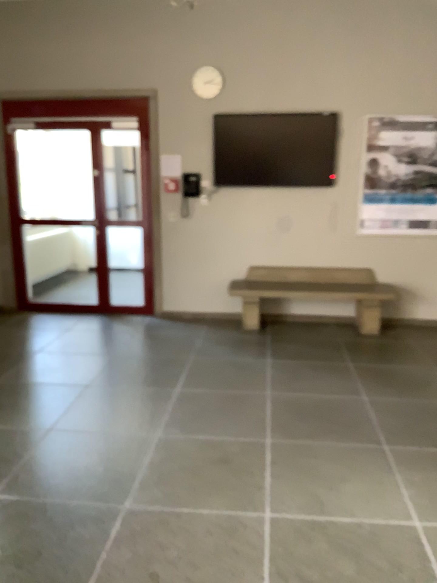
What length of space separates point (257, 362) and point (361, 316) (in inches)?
53.1

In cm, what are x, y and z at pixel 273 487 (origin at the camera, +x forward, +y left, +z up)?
(250, -28, -103)

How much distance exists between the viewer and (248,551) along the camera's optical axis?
6.78ft

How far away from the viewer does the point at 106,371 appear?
4000 millimetres

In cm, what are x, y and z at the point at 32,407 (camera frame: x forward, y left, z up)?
(335, 127, -84)

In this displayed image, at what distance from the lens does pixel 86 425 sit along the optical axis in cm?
311

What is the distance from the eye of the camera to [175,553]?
6.77ft

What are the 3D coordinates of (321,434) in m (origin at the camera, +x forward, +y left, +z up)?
(3.01, -0.63, -0.92)

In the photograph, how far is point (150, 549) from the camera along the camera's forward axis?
6.87 ft

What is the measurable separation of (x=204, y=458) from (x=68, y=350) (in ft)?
7.08

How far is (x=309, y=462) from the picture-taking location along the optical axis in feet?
8.92

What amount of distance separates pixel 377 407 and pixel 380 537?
1284mm

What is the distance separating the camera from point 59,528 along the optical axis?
2219mm

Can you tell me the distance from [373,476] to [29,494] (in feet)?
5.82

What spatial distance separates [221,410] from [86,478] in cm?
105

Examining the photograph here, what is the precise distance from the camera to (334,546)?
2.10 m

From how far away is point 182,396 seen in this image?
3.54 metres
